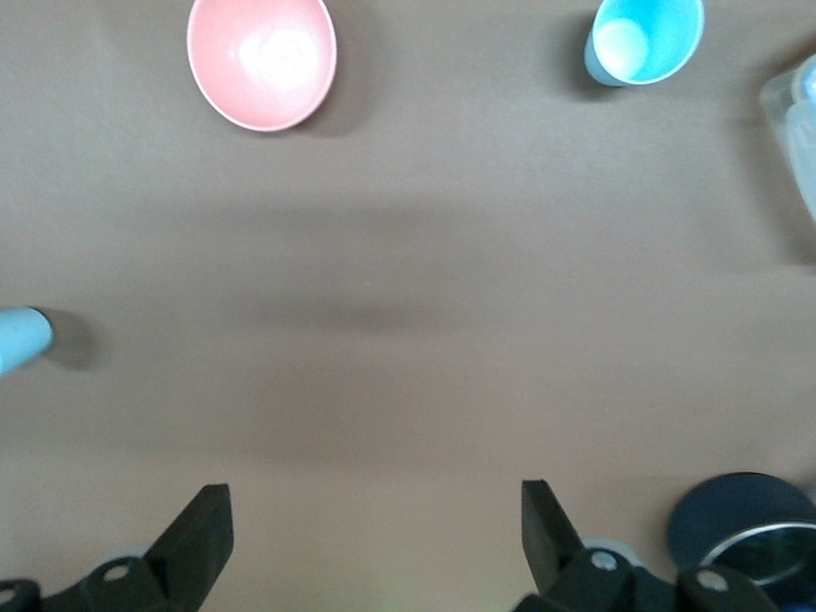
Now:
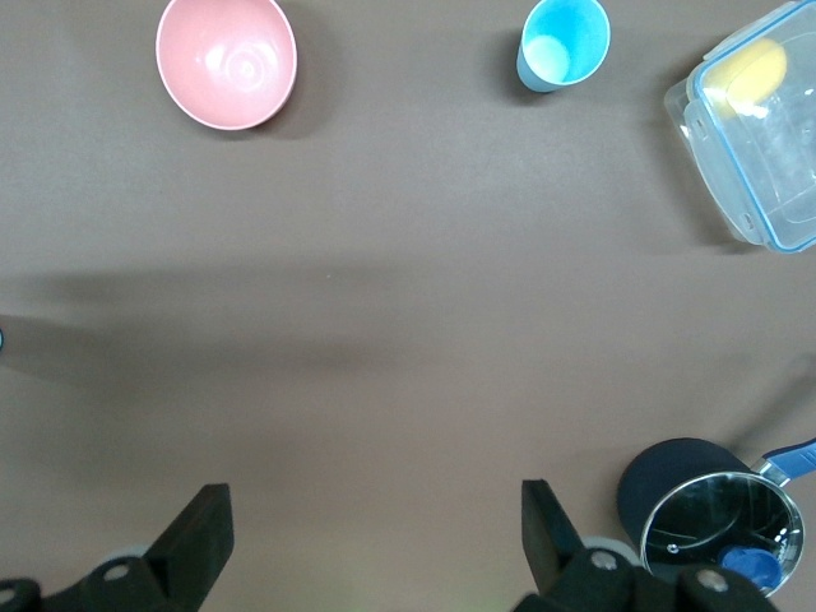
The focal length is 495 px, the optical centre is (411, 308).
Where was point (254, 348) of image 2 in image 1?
[289, 354]
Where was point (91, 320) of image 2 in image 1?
[130, 319]
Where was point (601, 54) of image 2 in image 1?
[688, 45]
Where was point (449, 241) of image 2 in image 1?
[498, 251]
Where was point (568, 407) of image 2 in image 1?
[619, 431]
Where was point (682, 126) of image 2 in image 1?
[781, 128]
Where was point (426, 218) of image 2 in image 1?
[474, 225]
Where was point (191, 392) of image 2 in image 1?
[227, 394]
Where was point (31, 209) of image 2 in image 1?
[70, 207]
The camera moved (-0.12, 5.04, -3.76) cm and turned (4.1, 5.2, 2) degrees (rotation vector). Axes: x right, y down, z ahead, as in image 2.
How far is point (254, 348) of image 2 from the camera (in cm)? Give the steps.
Match in image 1: (289, 354)
Lens distortion: small
Corrected for the turn = (289, 354) rotated by (-4.1, -5.2, -2) degrees = (241, 397)
Disparity in y = 397 - 348 = 49 px
Pixels from centre = 397 - 308 = 89 px
Depth = (focal length · move down - pixels from centre · move ahead) / disparity = (495 · 5.04 - 89 · (-3.76)) / 49 = (2494.8 - (-334.64)) / 49 = 2829.44 / 49 = 57.7 cm
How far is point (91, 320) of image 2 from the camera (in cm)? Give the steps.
Match in image 1: (130, 319)
Lens distortion: small
Corrected for the turn = (130, 319) rotated by (-4.1, -5.2, -2) degrees = (67, 368)
Disparity in y = 368 - 320 = 48 px
Pixels from centre = 368 - 308 = 60 px
Depth = (focal length · move down - pixels from centre · move ahead) / disparity = (495 · 5.04 - 60 · (-3.76)) / 48 = (2494.8 - (-225.6)) / 48 = 2720.4 / 48 = 56.7 cm
